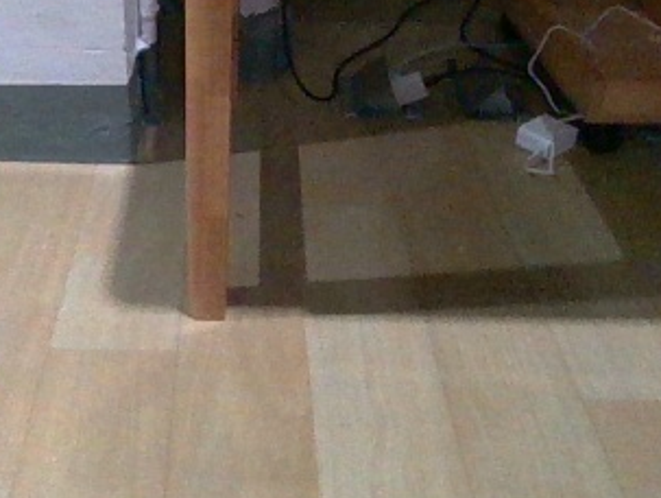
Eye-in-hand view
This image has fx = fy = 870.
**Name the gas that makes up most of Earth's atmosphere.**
Nitrogen

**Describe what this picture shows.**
A wooden leg stands on a light wood-look floor, with black and white cables and white plug-like objects in the shadows behind it and a dark grey strip along the base of a white wall at the left.

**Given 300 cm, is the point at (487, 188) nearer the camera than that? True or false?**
True

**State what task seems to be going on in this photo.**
No clear task is under way; the camera is just viewing the floor around a piece of furniture.

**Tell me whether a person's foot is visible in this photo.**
No, there is no foot in view.

